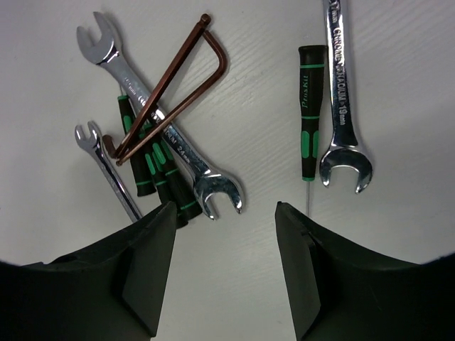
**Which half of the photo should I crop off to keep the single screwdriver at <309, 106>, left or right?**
Left.

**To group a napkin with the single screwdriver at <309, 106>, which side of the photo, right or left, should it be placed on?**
Right.

